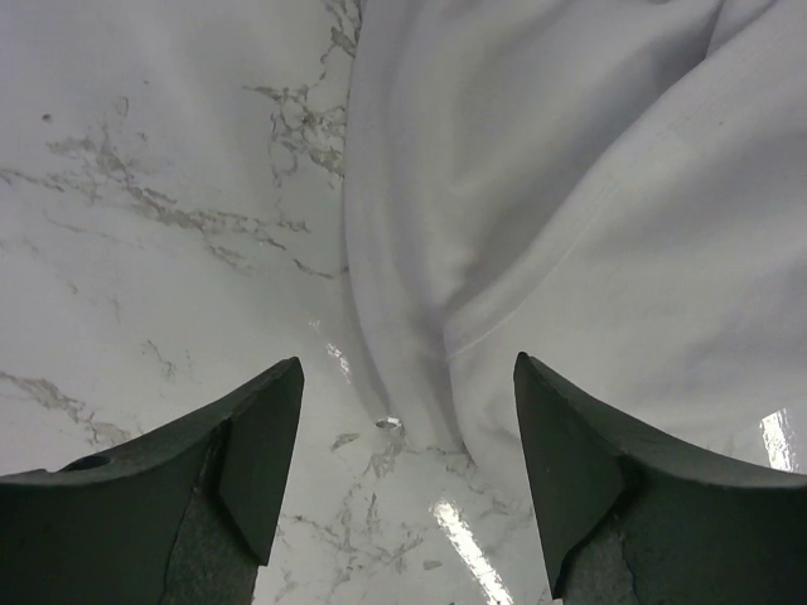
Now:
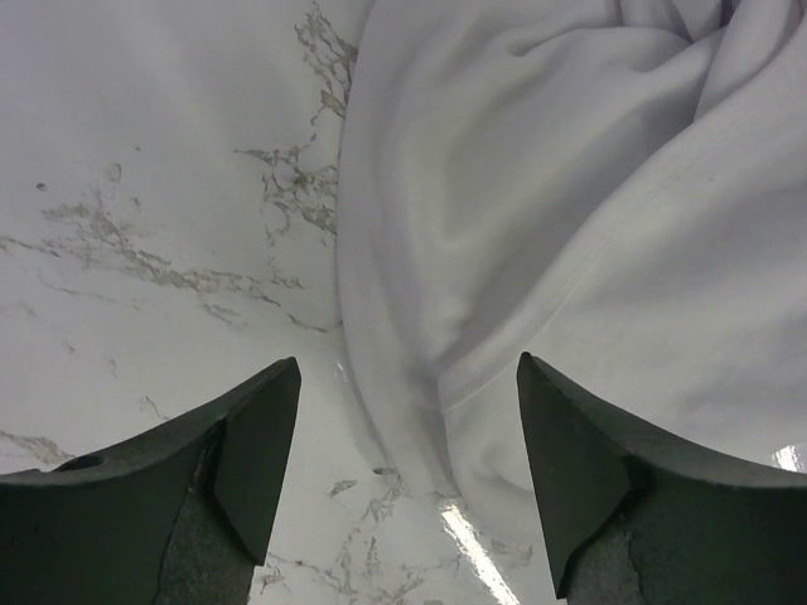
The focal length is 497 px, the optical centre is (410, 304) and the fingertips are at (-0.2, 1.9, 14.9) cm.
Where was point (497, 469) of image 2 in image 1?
[500, 421]
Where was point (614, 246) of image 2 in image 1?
[622, 190]
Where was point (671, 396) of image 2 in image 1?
[676, 345]
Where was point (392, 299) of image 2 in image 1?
[398, 244]
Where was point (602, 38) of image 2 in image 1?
out of view
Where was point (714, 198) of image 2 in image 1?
[723, 143]
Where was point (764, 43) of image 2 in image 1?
out of view
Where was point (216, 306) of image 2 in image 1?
[221, 248]
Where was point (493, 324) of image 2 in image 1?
[500, 270]
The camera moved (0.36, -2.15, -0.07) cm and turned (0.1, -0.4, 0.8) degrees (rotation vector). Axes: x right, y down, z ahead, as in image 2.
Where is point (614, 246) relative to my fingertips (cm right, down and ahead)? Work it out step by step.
Same point in image 1: (622, 190)
Lens distortion: small
With the camera's turn undone = (622, 190) rotated by (-0.1, 0.4, -0.8) degrees = (624, 188)
Parallax in y = 188 - 246 = -58 px
Pixels from centre = 188 - 304 = -116 px
Depth = (focal length * move down - pixels from centre * move ahead) / parallax = (497 * (-2.15) - (-116) * (-0.07)) / (-58) = (-1068.55 - 8.12) / (-58) = -1076.67 / (-58) = 18.6 cm
Right of the camera = (x - centre x) * depth / focal length = (614 - 410) * 18.6 / 497 = 7.6 cm
Down from the camera = (y - centre y) * depth / focal length = (246 - 304) * 18.6 / 497 = -2.2 cm
Offset = (right, down, depth) - fingertips = (7.6, -2.2, 18.6) - (-0.2, 1.9, 14.9) = (7.8, -4.1, 3.7) cm
Would closing now pinch that exact spot? no
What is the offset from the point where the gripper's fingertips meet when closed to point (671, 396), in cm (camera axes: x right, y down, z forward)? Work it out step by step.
Same point in image 1: (676, 345)
Lens distortion: small
With the camera's turn undone = (676, 345) rotated by (-0.1, 0.4, -0.8) degrees = (681, 342)
Parallax in y = 342 - 396 = -54 px
Pixels from centre = 342 - 304 = 38 px
Depth = (focal length * move down - pixels from centre * move ahead) / parallax = (497 * (-2.15) - 38 * (-0.07)) / (-54) = (-1068.55 - (-2.66)) / (-54) = -1065.89 / (-54) = 19.7 cm
Right of the camera = (x - centre x) * depth / focal length = (671 - 410) * 19.7 / 497 = 10.3 cm
Down from the camera = (y - centre y) * depth / focal length = (396 - 304) * 19.7 / 497 = 3.6 cm
Offset = (right, down, depth) - fingertips = (10.3, 3.6, 19.7) - (-0.2, 1.9, 14.9) = (10.5, 1.7, 4.8) cm
Would closing now pinch that exact spot? no
